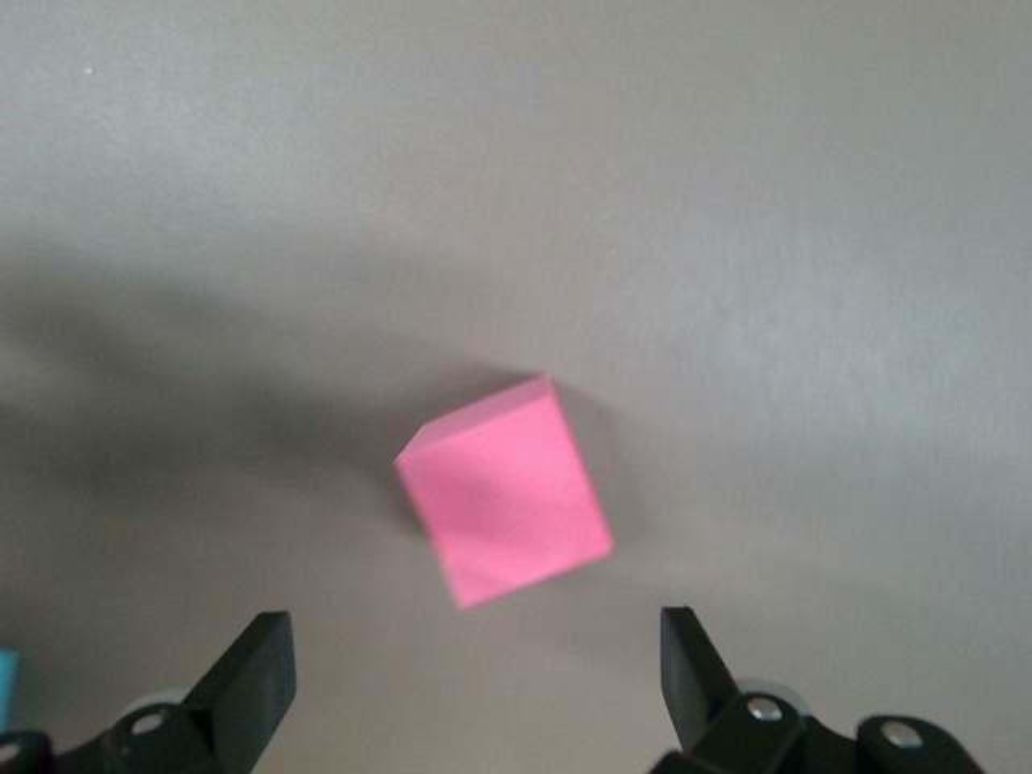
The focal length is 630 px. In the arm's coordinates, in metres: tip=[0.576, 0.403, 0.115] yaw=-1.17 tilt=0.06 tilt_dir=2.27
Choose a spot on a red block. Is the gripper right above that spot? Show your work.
Red block: at (505, 492)
Going straight down, the gripper lands at: (496, 538)
Offset right in the picture ≈ 0.004 m
Offset up in the picture ≈ 0.017 m
Picture right, in the arm's axes = (cos(yaw), sin(yaw)) = (cos(-1.17), sin(-1.17)) = (0.390, -0.921)
Picture up, in the arm's axes = (-sin(yaw), cos(yaw)) = (0.921, 0.390)
Move = offset right · picture right + offset up · picture up = 0.004 · (0.390, -0.921) + 0.017 · (0.921, 0.390) = (0.017, 0.003) m
Goal = tip + move = (0.576, 0.403) + (0.017, 0.003) = (0.593, 0.406) m
Distance to move = √(0.017² + 0.003²) = 0.017 m
Lined up (within 0.02 m)? 0.017 < 0.02, so yes
